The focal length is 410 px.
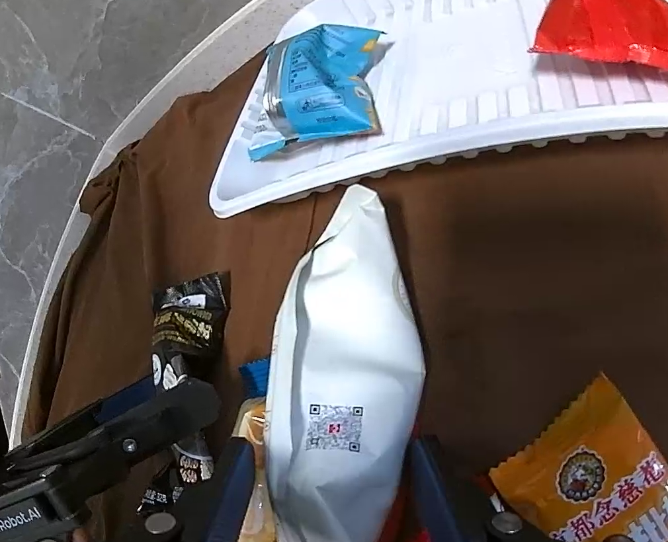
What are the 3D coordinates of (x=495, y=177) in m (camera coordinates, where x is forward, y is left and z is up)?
(0.142, -0.060, 0.037)

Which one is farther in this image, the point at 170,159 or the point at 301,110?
the point at 170,159

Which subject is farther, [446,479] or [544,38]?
[544,38]

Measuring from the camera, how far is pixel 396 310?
128 mm

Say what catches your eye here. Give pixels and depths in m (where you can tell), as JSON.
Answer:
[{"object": "long white packet", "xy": [343, 387], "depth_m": 0.117}, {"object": "white tray", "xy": [462, 149], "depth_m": 0.128}, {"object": "crumpled blue packet", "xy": [323, 83], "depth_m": 0.196}, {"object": "orange packet", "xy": [614, 493], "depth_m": 0.073}, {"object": "red packet", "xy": [614, 10]}]

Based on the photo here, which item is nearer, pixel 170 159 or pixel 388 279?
pixel 388 279

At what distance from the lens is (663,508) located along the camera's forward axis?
0.206 feet

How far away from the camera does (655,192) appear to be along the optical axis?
0.103 m

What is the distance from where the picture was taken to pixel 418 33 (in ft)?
0.710

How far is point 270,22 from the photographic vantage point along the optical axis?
0.305m

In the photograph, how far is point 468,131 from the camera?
125mm

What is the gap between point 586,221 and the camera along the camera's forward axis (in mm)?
117

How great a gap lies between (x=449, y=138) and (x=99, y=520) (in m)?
0.335

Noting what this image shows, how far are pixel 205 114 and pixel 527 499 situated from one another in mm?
394

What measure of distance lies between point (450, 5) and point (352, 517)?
0.273 meters

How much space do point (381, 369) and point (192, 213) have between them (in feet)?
0.727

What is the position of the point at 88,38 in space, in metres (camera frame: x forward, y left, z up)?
(0.333, 0.261, 0.271)

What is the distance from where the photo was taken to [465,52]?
0.184 m
